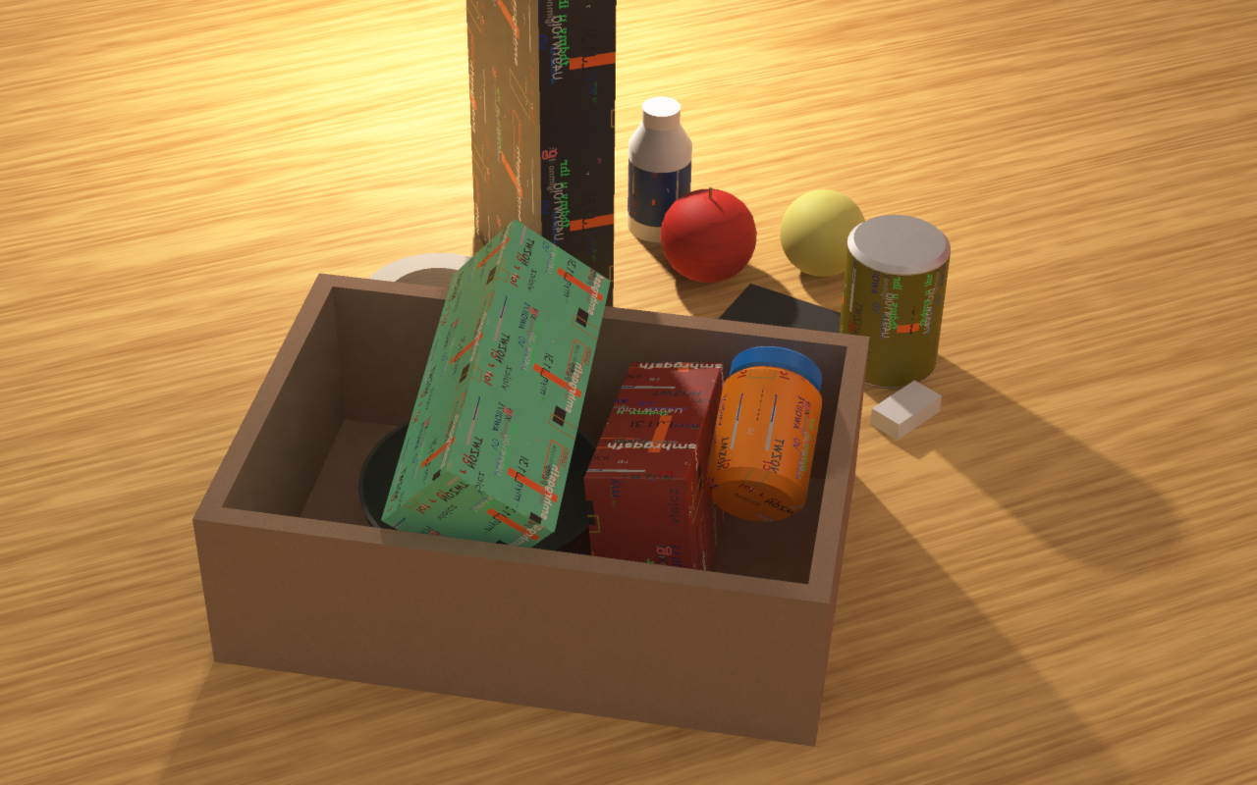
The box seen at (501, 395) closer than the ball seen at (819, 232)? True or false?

True

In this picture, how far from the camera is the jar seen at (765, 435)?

Approx. 4.3 feet

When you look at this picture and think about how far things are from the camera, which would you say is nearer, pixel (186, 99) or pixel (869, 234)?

Pixel (869, 234)

